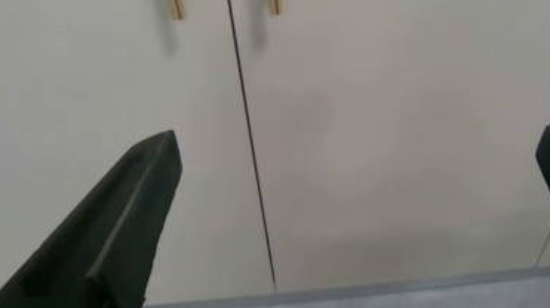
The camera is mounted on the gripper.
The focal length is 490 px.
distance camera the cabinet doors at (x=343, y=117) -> Estimated at 0.484 m.
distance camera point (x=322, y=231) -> Estimated at 0.607 m.
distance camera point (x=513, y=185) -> Estimated at 0.570 m.
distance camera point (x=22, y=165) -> Estimated at 0.512 m.
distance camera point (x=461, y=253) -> Estimated at 0.662 m.
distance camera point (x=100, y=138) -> Estimated at 0.490 m.
